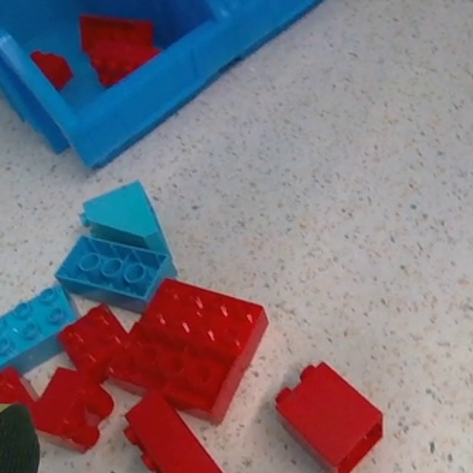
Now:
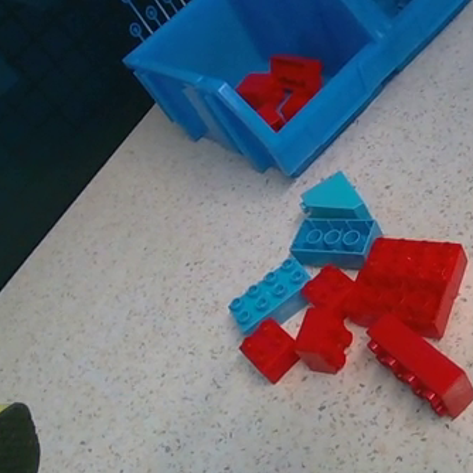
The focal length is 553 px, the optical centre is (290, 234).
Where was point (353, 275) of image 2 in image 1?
[128, 324]
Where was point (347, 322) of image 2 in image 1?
[109, 385]
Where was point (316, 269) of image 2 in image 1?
[85, 306]
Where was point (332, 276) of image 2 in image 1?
[101, 322]
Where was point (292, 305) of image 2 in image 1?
[44, 351]
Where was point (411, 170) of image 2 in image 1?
[226, 192]
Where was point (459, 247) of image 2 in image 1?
[260, 308]
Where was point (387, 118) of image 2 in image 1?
[212, 118]
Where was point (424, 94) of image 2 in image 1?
[258, 98]
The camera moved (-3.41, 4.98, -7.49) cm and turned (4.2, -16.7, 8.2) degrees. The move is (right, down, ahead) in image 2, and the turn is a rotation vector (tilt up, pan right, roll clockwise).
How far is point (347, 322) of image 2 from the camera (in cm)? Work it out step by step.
Match in image 1: (109, 385)
Lens distortion: small
Corrected for the turn = (109, 385) rotated by (-4.2, 16.7, -8.2) degrees = (299, 434)
Disparity in y = 434 - 322 = 112 px
Pixels from centre = 434 - 234 = 200 px
Depth = (focal length × move down - pixels from centre × move ahead) / disparity = (553 × 4.98 - 200 × (-7.49)) / 112 = (2753.94 - (-1498)) / 112 = 4251.94 / 112 = 38.0 cm
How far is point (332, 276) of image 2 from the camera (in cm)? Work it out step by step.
Match in image 1: (101, 322)
Lens distortion: small
Corrected for the turn = (101, 322) rotated by (-4.2, 16.7, -8.2) degrees = (284, 373)
Disparity in y = 373 - 276 = 97 px
Pixels from centre = 373 - 234 = 139 px
Depth = (focal length × move down - pixels from centre × move ahead) / disparity = (553 × 4.98 - 139 × (-7.49)) / 97 = (2753.94 - (-1041.11)) / 97 = 3795.05 / 97 = 39.1 cm
